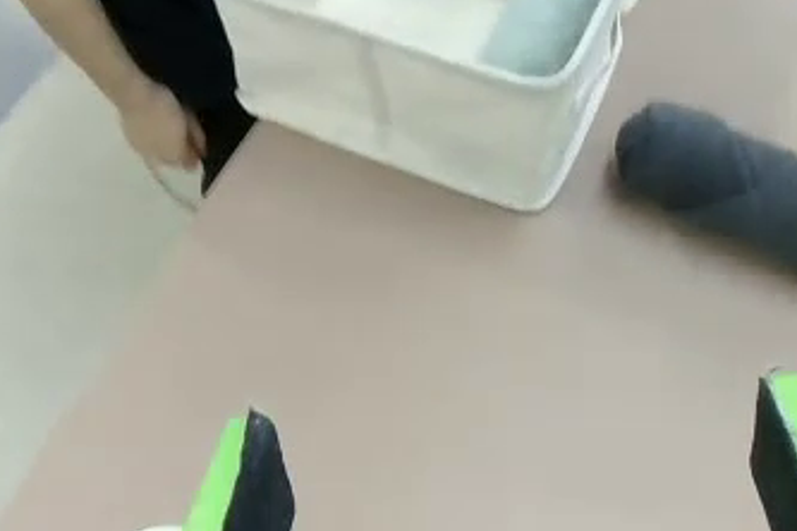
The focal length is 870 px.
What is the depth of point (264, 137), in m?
0.696
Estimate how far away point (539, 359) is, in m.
0.586
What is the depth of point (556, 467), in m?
0.542
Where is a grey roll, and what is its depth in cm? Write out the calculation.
Location: (757, 194)
Opposite edges: (729, 243), (767, 142)
Apparent span = √((767 − 729)² + (243 − 142)²) = 108 px
True span ≈ 7.9 cm
Distance = focal length × true span ÷ apparent span = 870 × 7.9 ÷ 108 = 63.6 cm
